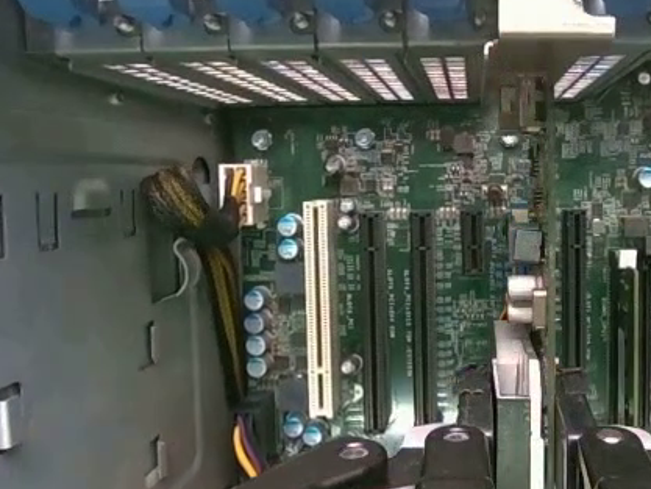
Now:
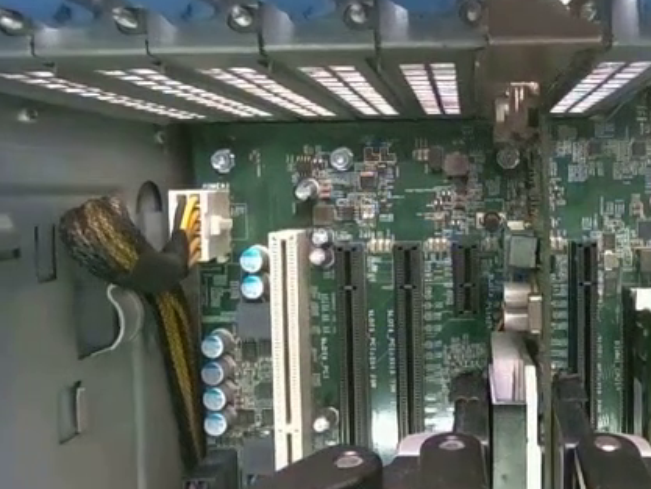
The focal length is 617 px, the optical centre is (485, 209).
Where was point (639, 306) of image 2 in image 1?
[622, 265]
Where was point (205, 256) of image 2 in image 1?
[250, 221]
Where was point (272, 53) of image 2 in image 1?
[324, 50]
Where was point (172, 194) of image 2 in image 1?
[221, 167]
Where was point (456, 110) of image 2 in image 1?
[464, 95]
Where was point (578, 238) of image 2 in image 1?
[570, 207]
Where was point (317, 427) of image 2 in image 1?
[344, 369]
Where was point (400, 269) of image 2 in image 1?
[415, 233]
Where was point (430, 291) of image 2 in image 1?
[441, 253]
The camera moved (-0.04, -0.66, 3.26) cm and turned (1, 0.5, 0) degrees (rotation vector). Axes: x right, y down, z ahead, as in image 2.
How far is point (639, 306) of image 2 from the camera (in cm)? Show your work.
In image 1: (622, 265)
Lens distortion: small
Without the rotation = (622, 265) rotated by (-1, -0.5, 0) degrees = (617, 276)
Parallax in y = 276 − 306 = -30 px
Pixels from centre = 276 − 209 = 67 px
Depth = (focal length × move down − pixels from centre × move ahead) / parallax = (617 × (-0.66) − 67 × 3.26) / (-30) = (-407.22 − 218.42) / (-30) = -625.64 / (-30) = 20.9 cm
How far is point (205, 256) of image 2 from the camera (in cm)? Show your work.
In image 1: (250, 221)
Lens distortion: small
Without the rotation = (250, 221) rotated by (-1, -0.5, 0) degrees = (244, 232)
Parallax in x = 244 − 205 = 39 px
Pixels from centre = 244 − 485 = -241 px
Depth = (focal length × move right − pixels from centre × move ahead) / parallax = (617 × (-0.04) − (-241) × 3.26) / 39 = (-24.68 − (-785.66)) / 39 = 760.98 / 39 = 19.5 cm
